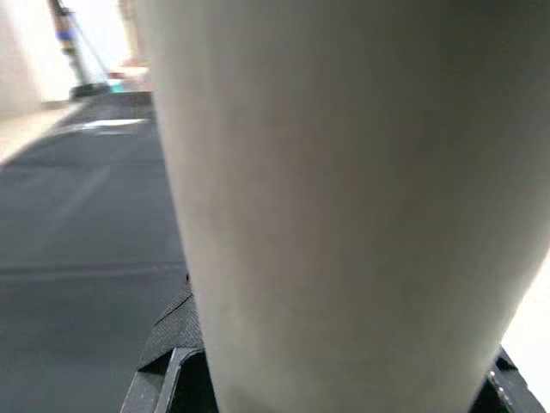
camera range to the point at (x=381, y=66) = 3.6 cm
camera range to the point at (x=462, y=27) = 3.4 cm
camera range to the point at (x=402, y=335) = 5.3 cm
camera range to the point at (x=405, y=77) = 3.6 cm
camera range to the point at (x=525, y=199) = 4.4 cm
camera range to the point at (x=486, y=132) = 3.8 cm
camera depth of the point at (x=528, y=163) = 4.2 cm
